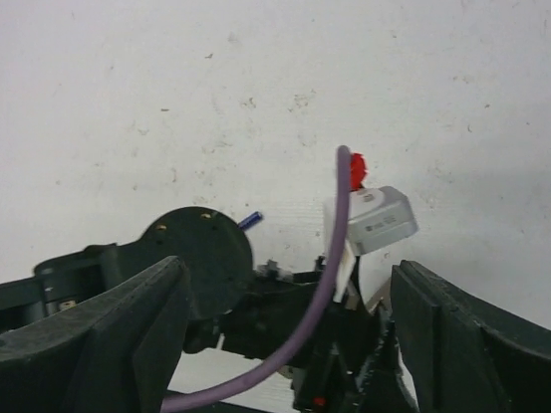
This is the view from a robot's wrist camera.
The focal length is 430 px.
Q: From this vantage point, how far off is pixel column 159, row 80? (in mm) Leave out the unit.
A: 600
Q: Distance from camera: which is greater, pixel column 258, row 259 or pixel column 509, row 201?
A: pixel column 258, row 259
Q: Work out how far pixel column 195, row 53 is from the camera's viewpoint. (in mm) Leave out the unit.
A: 586
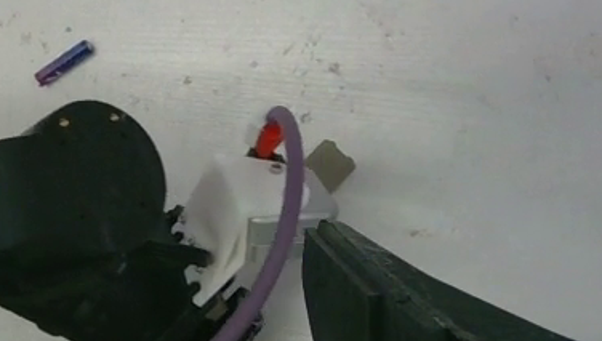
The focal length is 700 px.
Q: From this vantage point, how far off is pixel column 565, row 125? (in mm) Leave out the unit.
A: 401
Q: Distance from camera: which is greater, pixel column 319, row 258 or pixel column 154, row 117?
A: pixel column 154, row 117
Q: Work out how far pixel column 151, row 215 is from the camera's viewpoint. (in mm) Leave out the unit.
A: 245
